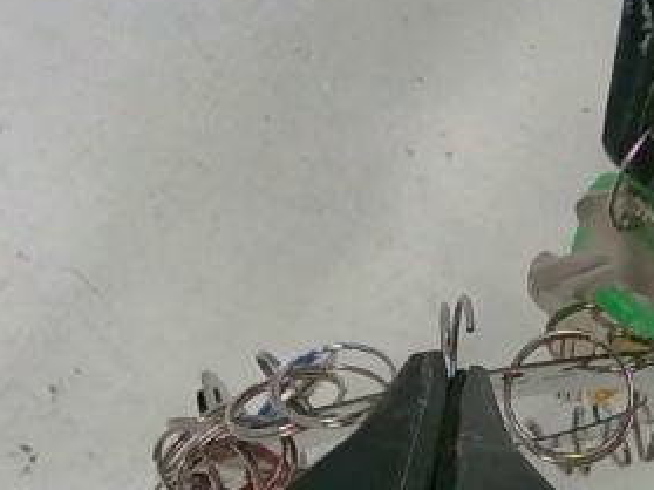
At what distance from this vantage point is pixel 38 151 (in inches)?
16.18

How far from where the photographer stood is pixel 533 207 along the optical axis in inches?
16.10

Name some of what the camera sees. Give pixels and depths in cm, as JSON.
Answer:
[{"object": "green key", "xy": [631, 245], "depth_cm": 13.4}]

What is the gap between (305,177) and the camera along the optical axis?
16.19 inches

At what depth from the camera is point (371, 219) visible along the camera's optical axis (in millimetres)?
405

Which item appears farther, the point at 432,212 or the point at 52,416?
the point at 432,212

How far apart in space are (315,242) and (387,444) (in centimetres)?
29.7

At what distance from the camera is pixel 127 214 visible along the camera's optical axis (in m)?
0.402

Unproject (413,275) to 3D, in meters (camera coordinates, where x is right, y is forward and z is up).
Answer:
(0.038, 0.396, -0.013)

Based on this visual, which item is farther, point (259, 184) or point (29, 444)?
point (259, 184)

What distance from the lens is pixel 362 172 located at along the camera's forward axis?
0.412m

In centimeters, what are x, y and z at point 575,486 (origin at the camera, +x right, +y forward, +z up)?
(10.2, 36.8, -10.0)

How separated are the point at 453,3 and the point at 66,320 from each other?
22.7cm

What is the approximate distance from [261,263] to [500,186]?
0.111m

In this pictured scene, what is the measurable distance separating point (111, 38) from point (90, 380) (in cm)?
15.4

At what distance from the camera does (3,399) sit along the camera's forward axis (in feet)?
1.228

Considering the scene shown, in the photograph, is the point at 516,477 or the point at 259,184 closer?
the point at 516,477

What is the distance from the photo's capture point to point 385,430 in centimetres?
10.9
